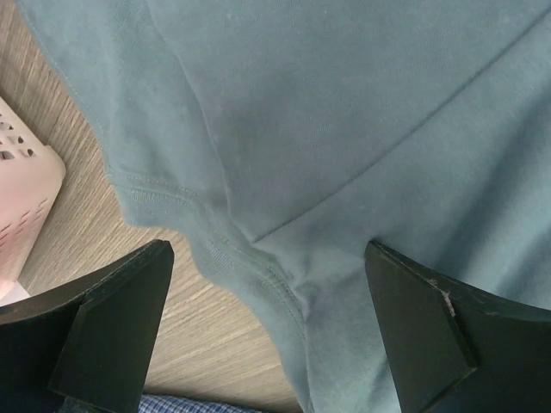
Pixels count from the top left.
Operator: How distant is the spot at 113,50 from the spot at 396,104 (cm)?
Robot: 14.3 centimeters
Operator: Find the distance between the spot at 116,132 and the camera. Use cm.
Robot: 18.7 centimeters
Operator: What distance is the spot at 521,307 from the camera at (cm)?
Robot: 7.8 centimeters
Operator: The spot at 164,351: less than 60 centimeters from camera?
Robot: Yes
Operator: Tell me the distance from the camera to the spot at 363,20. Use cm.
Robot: 11.9 centimeters
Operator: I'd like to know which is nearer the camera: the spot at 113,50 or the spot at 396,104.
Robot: The spot at 396,104
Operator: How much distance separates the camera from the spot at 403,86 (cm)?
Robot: 12.2 centimeters
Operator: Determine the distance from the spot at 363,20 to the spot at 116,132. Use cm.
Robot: 14.0 centimeters
